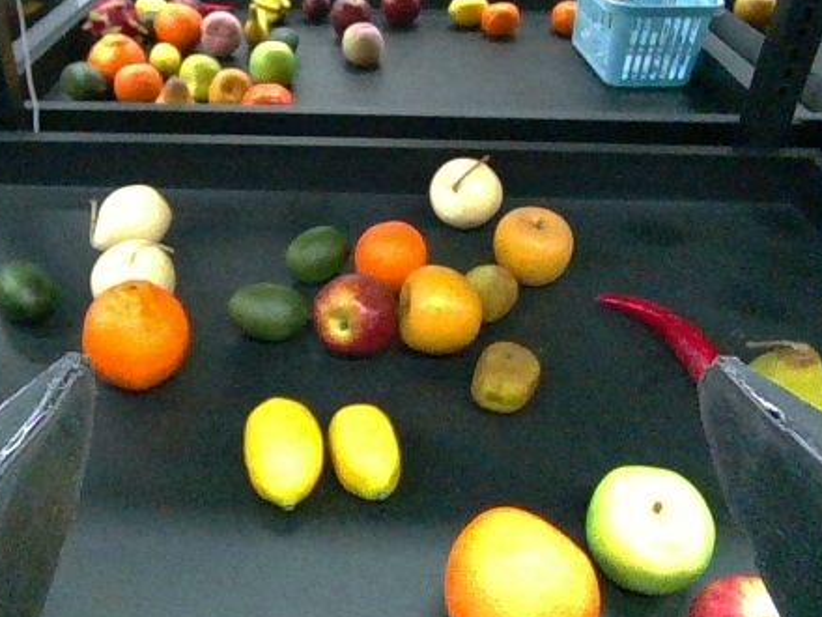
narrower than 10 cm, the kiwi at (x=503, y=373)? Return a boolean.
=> true
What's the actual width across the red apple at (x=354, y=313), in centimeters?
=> 7.8 cm
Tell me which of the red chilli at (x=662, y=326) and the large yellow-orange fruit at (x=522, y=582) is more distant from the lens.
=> the red chilli
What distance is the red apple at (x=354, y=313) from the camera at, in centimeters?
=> 69.7 cm
